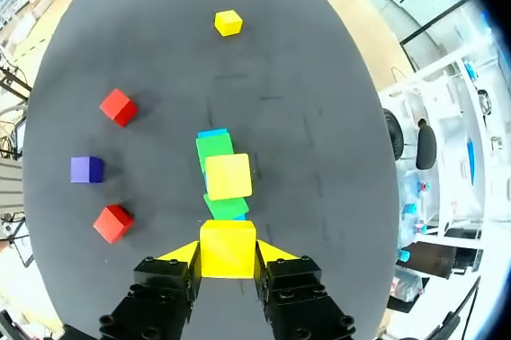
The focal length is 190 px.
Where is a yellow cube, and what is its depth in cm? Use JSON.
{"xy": [227, 171], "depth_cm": 13.1}
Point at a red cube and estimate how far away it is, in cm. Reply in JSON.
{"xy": [119, 108], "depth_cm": 17.4}
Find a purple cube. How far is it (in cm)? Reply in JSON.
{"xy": [87, 169], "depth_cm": 16.3}
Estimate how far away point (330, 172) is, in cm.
24.7
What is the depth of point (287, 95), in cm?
24.3
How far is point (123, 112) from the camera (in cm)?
18.3
